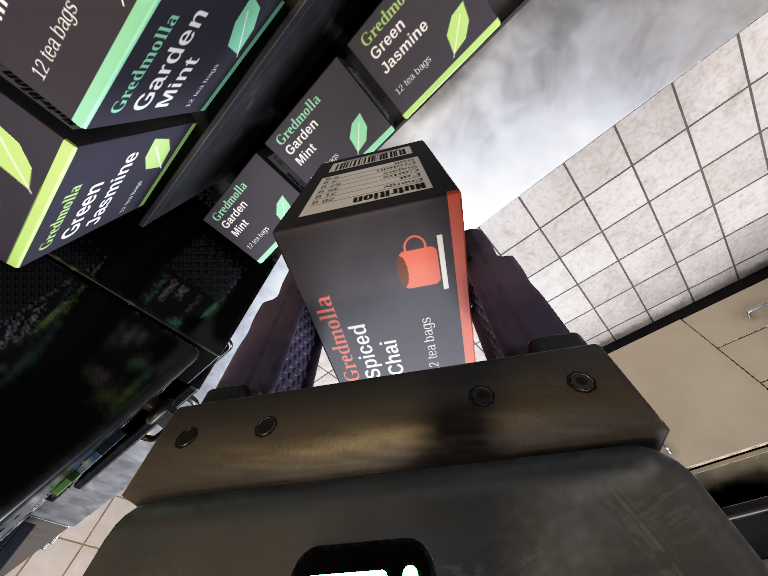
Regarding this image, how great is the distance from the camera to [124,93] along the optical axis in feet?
0.435

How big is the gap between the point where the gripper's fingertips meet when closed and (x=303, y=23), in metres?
0.176

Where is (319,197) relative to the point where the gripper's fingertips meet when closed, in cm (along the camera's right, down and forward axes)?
(-2.9, -2.9, -2.4)

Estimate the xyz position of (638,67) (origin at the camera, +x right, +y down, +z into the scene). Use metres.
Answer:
(0.271, -0.234, 0.334)

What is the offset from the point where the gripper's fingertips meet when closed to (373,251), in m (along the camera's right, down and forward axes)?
(-0.006, -0.005, -0.042)

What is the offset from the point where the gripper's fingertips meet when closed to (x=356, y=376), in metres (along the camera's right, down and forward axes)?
(-0.015, 0.049, -0.007)

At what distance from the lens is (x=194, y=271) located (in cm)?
30.3

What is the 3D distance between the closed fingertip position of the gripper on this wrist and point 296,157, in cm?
17.1

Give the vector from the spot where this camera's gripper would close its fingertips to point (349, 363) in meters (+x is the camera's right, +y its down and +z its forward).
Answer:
(-0.018, 0.042, -0.012)

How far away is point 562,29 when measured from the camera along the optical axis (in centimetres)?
31.7

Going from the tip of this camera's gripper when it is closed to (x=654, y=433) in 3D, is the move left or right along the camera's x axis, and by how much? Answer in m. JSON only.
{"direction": "right", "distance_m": 0.039}

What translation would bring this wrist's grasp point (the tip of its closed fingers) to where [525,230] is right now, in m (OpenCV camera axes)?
(0.633, -0.250, 1.258)

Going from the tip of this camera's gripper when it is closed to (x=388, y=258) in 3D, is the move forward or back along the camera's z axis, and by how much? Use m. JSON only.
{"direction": "back", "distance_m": 0.041}

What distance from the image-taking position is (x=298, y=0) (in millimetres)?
177

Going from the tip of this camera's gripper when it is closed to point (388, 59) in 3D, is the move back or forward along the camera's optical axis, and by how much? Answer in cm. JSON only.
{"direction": "forward", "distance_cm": 7.7}

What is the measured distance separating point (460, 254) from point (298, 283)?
61 mm

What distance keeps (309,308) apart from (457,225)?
6.4 centimetres

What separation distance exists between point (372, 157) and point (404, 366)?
0.375 ft

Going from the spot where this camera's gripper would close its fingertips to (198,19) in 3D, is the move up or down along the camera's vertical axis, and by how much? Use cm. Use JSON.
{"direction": "up", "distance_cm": 10.6}

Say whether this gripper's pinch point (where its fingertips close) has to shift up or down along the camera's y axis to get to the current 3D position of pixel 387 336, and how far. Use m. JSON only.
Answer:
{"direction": "down", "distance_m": 0.028}
